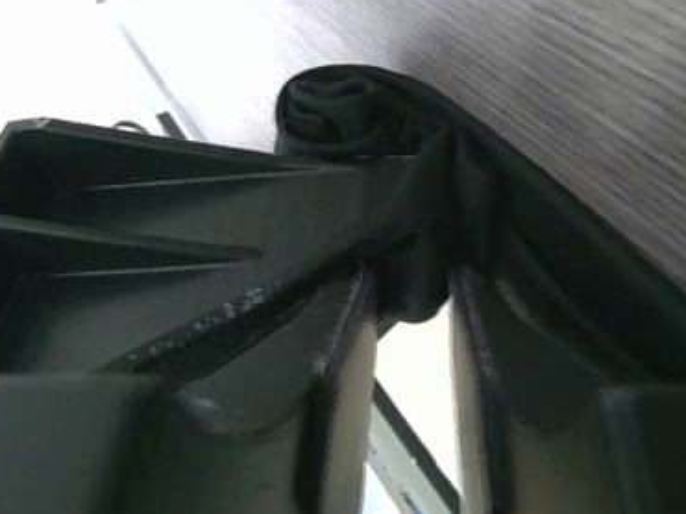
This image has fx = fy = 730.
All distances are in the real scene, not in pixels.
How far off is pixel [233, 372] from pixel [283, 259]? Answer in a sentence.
It comes to 45 millimetres.
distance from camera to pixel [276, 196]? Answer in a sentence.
Pixel [276, 196] sits about 141 millimetres away.
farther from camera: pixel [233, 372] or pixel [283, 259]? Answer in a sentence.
Pixel [283, 259] is further.
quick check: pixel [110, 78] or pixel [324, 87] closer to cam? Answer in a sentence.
That would be pixel [324, 87].
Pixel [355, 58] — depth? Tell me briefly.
Somewhere near 182 millimetres.
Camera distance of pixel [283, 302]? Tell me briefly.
About 126 millimetres from the camera.
